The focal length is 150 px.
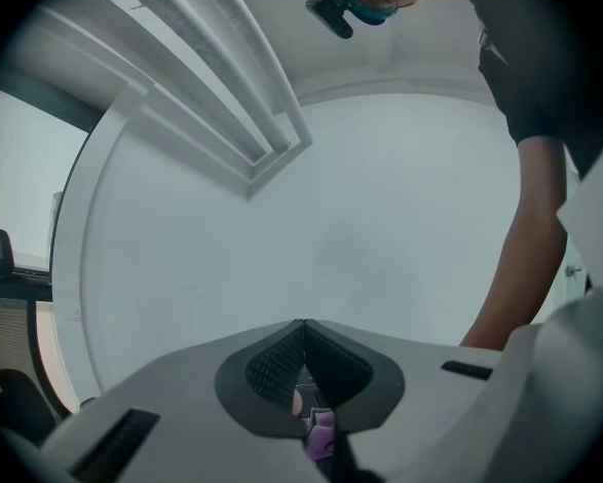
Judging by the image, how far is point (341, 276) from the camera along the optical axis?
837mm

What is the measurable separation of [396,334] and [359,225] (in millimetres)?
634

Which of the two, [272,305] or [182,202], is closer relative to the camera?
[182,202]

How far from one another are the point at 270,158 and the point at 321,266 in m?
0.955

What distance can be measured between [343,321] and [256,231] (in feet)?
2.724

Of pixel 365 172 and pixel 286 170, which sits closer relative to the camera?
pixel 365 172

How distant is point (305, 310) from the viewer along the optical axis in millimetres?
879

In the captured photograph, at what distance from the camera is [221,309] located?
95.2cm

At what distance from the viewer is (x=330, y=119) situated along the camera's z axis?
3.403 feet

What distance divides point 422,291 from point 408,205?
1.555 feet

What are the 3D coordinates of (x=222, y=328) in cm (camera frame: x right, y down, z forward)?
(-55.7, 60.4, 93.2)

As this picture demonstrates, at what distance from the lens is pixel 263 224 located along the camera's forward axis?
109.5cm

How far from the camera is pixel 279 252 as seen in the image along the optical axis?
3.312ft

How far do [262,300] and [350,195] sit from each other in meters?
0.886

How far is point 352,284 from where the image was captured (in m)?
0.806

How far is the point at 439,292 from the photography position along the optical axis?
2.024 feet

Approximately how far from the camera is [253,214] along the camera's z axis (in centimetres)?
114.9

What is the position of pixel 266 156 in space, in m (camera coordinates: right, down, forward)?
(-0.295, -0.715, 1.205)

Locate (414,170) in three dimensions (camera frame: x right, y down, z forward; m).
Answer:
(0.670, -0.432, 0.756)

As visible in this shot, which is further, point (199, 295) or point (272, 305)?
point (272, 305)

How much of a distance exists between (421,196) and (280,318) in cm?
111.9
